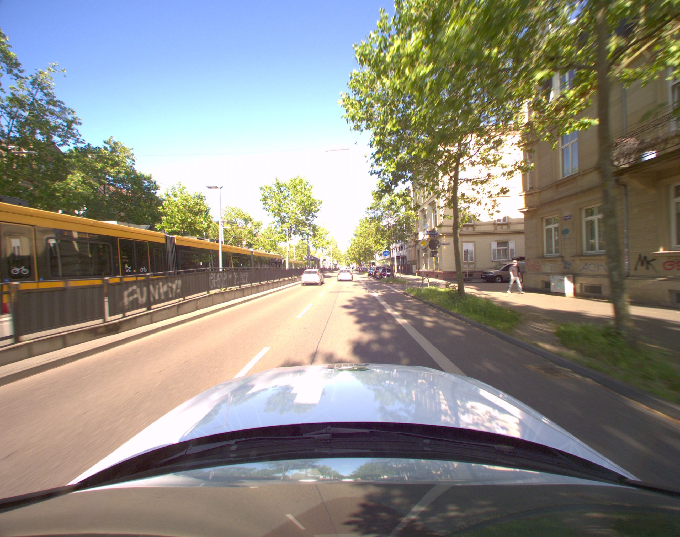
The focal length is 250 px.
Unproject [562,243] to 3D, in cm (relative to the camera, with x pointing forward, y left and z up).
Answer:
(1142, -976, 103)

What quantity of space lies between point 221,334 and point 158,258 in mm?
8729

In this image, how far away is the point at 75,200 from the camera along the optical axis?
71.6 ft

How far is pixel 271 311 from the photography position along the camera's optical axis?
29.3ft

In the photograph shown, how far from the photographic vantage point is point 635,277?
8467mm

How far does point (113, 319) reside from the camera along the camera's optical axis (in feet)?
19.0

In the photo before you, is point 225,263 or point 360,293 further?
point 225,263

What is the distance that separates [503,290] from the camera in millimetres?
14782

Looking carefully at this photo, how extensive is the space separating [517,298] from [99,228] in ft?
54.6

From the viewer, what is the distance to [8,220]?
677 cm

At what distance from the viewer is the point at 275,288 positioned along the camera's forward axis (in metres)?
16.9

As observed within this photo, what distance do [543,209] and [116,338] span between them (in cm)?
1683

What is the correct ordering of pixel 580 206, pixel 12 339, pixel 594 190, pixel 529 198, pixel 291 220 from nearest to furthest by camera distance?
pixel 12 339
pixel 594 190
pixel 580 206
pixel 529 198
pixel 291 220

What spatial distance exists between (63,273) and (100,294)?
4672 millimetres

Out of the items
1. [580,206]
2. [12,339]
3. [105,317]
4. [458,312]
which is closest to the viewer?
[12,339]

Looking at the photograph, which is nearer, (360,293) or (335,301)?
(335,301)

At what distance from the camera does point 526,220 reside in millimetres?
13821

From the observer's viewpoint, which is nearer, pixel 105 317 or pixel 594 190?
pixel 105 317

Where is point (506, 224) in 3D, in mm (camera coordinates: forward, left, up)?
(25536, -16214, 4193)

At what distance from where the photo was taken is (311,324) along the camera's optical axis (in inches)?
276

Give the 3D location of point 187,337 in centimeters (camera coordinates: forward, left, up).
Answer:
(573, 355, -157)

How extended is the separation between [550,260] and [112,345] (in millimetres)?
16292

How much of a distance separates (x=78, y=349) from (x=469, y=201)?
14.1 m
